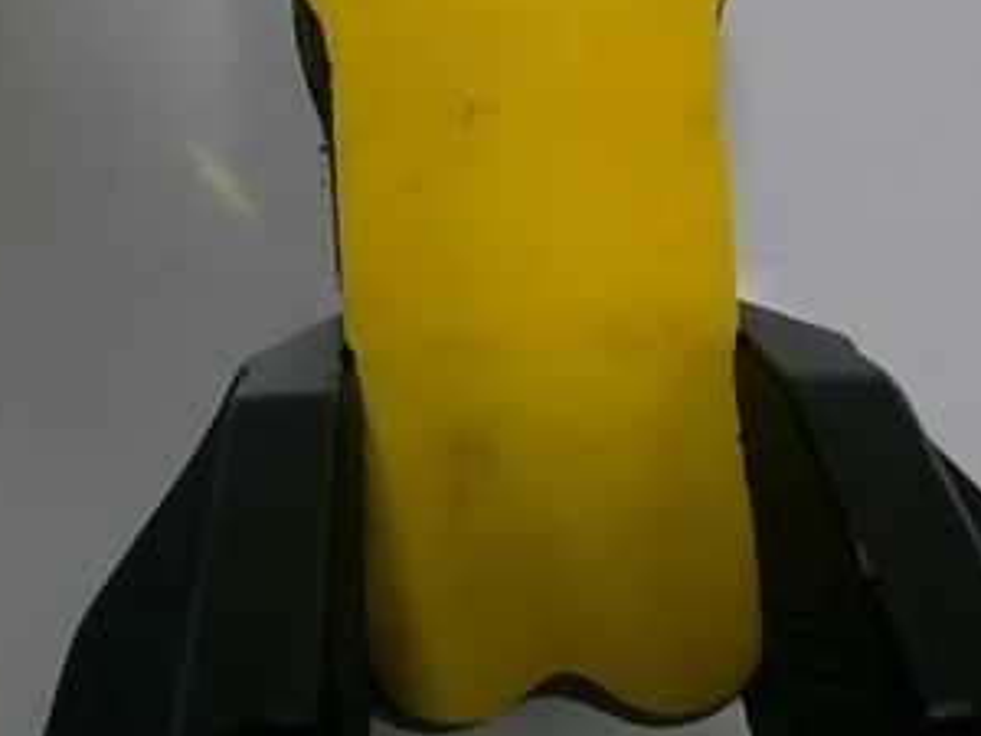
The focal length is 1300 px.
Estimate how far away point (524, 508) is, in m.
0.083
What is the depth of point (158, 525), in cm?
7.2
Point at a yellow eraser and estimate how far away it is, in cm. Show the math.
Location: (511, 1)
Endpoints: (344, 282), (733, 270)
Apparent size = sqrt((733 - 344)^2 + (282 - 270)^2) = 389 px
Physical size ≈ 2.7 cm
Depth = focal length * physical size / apparent size = 1300 * 2.7 / 389 = 9.0 cm
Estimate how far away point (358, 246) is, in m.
0.089
